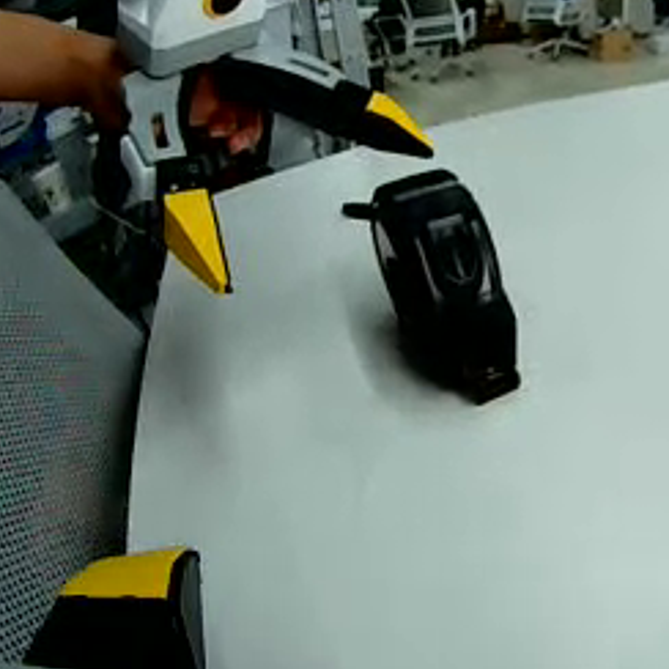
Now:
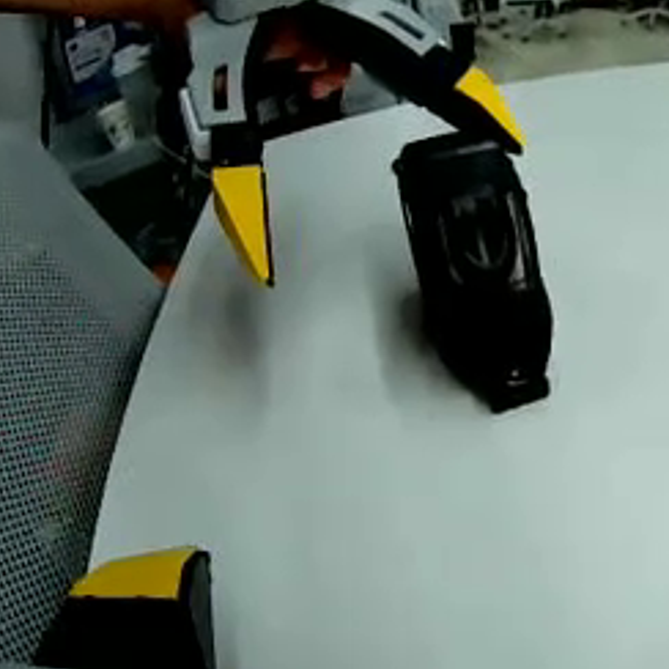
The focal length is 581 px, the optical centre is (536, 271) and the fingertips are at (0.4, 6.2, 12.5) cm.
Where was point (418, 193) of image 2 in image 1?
[395, 224]
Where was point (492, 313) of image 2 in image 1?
[464, 324]
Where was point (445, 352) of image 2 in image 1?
[422, 364]
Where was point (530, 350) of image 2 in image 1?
[501, 350]
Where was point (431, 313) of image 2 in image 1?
[407, 332]
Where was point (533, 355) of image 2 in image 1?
[504, 354]
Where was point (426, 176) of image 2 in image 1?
[400, 212]
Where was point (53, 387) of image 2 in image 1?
[49, 433]
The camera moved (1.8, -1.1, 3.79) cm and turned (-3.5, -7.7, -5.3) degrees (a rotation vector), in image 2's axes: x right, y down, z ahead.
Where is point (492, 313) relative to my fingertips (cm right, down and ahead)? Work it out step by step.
In image 1: (464, 324)
Lens distortion: small
With the camera's turn undone = (464, 324) rotated by (3.5, 7.7, 5.3) degrees = (540, 285)
Disparity in x = 540 - 492 = 48 px
Pixels from centre = 540 - 536 = 4 px
Depth = (focal length * move right - pixels from centre * move ahead) / disparity = (581 * 1.8 - 4 * 3.79) / 48 = (1045.8 - 15.16) / 48 = 1030.64 / 48 = 21.5 cm
Right of the camera = (x - centre x) * depth / focal length = (492 - 536) * 21.5 / 581 = -1.6 cm
Down from the camera = (y - centre y) * depth / focal length = (313 - 271) * 21.5 / 581 = 1.6 cm
From the fingertips = (right, down, depth) - fingertips = (-1.6, 1.6, 21.5) - (0.4, 6.2, 12.5) = (-2.0, -4.6, 9.0) cm
Between the fingers? no
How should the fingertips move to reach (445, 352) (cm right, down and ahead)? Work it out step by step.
In image 1: (422, 364)
Lens distortion: small
With the camera's turn undone = (422, 364) rotated by (3.5, 7.7, 5.3) degrees = (496, 320)
Disparity in x = 496 - 445 = 51 px
Pixels from centre = 496 - 536 = -40 px
Depth = (focal length * move right - pixels from centre * move ahead) / disparity = (581 * 1.8 - (-40) * 3.79) / 51 = (1045.8 - (-151.6)) / 51 = 1197.4 / 51 = 23.5 cm
Right of the camera = (x - centre x) * depth / focal length = (445 - 536) * 23.5 / 581 = -3.7 cm
Down from the camera = (y - centre y) * depth / focal length = (352 - 271) * 23.5 / 581 = 3.3 cm
From the fingertips = (right, down, depth) - fingertips = (-3.7, 3.3, 23.5) - (0.4, 6.2, 12.5) = (-4.1, -2.9, 11.0) cm
Between the fingers? no
